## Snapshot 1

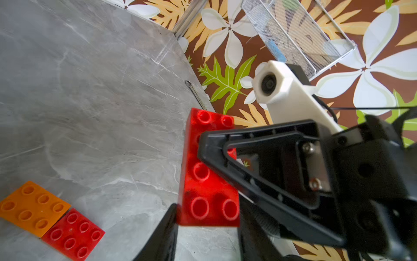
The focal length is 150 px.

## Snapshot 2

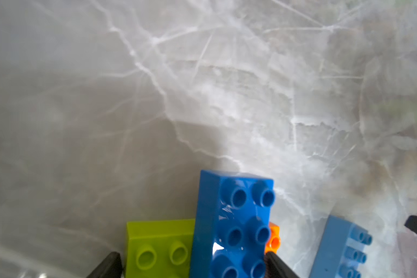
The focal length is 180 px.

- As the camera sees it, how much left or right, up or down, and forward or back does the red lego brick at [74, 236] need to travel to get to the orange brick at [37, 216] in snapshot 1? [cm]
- left: 2.6 centimeters, up: 2.7 centimeters, back: 1.3 centimeters
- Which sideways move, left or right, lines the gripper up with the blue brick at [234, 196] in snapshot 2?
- right
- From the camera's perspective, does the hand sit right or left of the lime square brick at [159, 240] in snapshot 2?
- right
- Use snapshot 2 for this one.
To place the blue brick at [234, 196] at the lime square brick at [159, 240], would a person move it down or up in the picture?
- down
